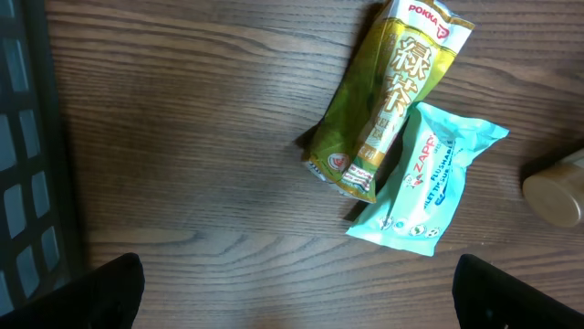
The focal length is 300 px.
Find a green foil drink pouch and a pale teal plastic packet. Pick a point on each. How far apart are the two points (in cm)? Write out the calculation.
Green foil drink pouch: at (416, 37), depth ≈ 17.2 cm
Pale teal plastic packet: at (402, 223), depth ≈ 23.2 cm
Difference in the image plane ≈ 12.1 cm
Depth difference = 23.2 - 17.2 = 6.0 cm
Distance = √(difference in the image plane² + depth difference²) = √(12.1² + 6.0²) = 13.5 cm
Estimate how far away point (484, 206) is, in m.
0.271
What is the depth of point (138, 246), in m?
0.247
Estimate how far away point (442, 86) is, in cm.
23.4
